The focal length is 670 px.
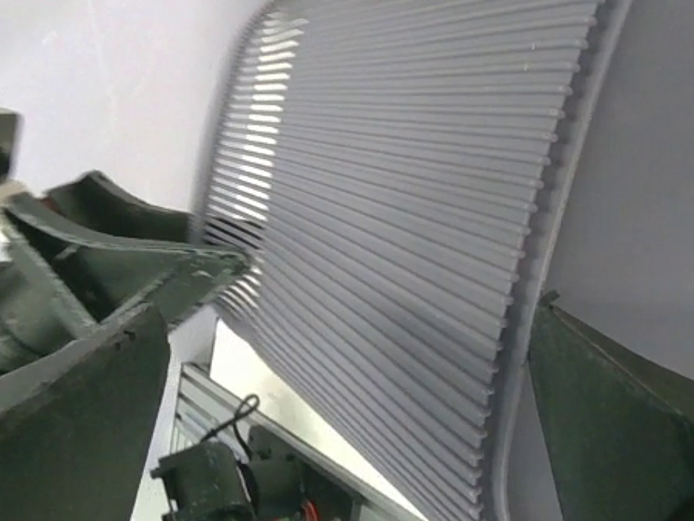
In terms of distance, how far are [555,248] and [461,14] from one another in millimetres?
86

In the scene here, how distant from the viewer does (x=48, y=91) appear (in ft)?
2.563

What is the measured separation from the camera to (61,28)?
776mm

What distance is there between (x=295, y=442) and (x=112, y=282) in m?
0.413

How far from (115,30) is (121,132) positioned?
125 millimetres

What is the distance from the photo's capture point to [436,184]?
189mm

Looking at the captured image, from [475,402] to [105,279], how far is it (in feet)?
0.756

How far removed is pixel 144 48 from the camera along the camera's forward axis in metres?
0.841

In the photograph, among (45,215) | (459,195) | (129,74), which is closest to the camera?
(459,195)

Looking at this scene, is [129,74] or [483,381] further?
[129,74]

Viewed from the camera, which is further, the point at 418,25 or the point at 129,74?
the point at 129,74

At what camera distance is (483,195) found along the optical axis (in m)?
0.171

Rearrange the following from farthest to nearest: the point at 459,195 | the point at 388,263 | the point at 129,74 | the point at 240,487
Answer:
the point at 129,74
the point at 240,487
the point at 388,263
the point at 459,195

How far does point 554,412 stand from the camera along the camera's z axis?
128 millimetres

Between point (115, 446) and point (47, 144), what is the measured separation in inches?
30.10

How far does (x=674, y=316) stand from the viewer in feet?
0.565

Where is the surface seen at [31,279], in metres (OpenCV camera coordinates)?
(-0.158, 0.009, 0.334)

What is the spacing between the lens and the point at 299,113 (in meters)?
0.285

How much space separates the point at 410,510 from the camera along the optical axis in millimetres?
567

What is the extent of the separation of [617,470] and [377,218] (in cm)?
12.6

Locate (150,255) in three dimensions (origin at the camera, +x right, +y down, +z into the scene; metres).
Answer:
(-0.096, -0.003, 0.328)

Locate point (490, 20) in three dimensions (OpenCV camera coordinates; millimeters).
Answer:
(41, -68, 185)
